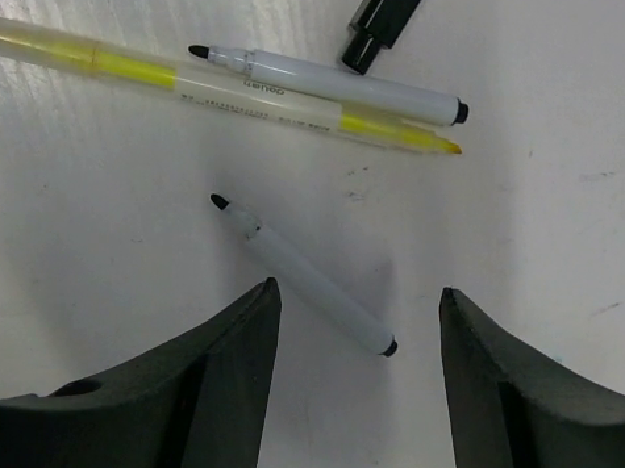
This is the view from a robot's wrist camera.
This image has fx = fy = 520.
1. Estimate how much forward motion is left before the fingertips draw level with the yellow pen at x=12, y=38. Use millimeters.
Around 41mm to go.
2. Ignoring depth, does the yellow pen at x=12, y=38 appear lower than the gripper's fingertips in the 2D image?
No.
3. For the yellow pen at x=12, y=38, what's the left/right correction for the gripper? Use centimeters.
Something like 9.0cm to the left.
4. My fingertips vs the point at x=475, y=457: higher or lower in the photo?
In the photo, the fingertips appear higher than the point at x=475, y=457.
